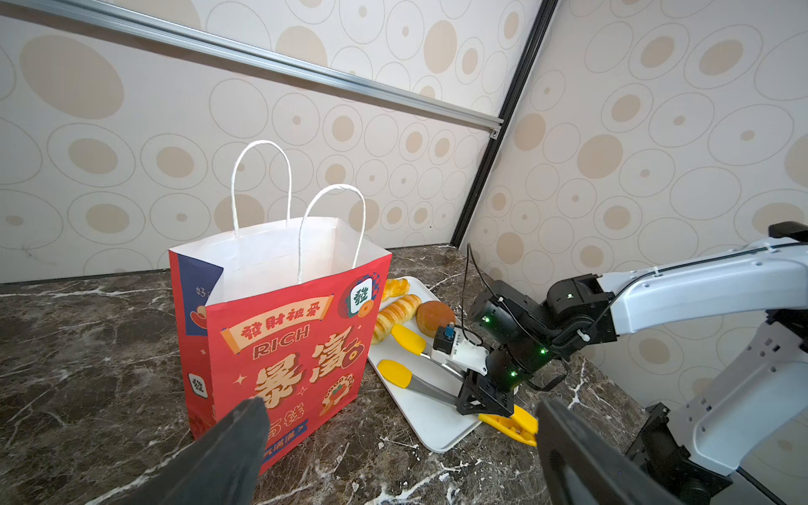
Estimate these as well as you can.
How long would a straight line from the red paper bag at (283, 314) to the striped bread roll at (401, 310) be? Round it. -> That's roughly 41 cm.
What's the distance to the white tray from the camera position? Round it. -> It's roughly 48 cm from the lens.
